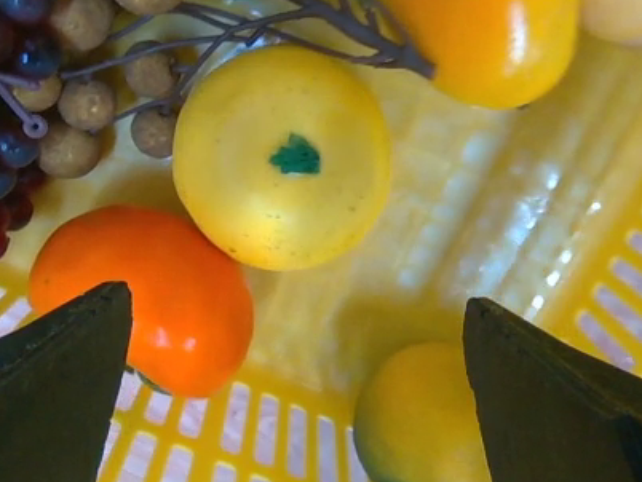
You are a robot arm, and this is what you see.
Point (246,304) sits 0.241 metres from the camera.
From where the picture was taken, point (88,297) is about 0.129 metres away.
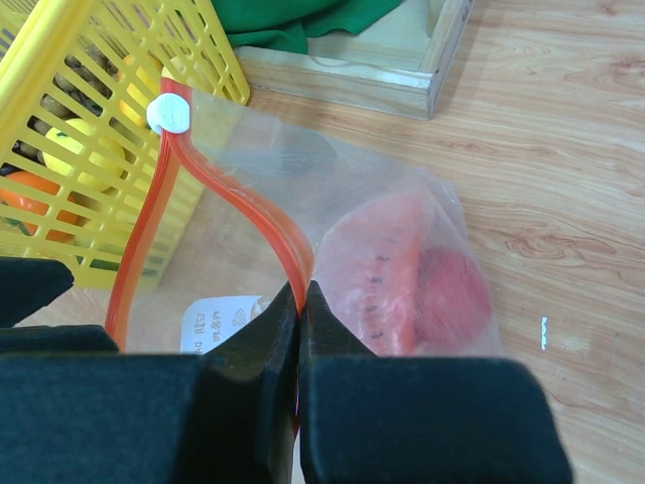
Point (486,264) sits 0.340 metres from the camera.
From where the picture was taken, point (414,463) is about 0.028 metres away.
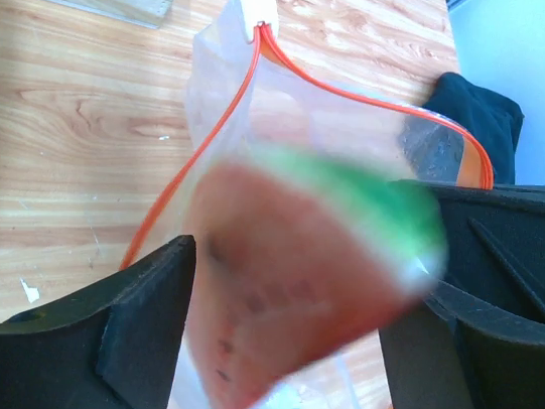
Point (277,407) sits 0.353 metres from the camera.
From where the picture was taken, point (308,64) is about 0.470 metres away.
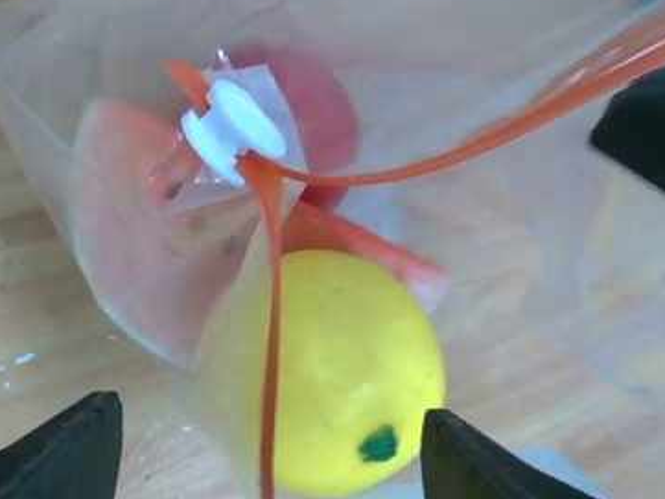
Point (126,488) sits 0.306 metres from the camera.
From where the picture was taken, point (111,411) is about 0.141 metres away.
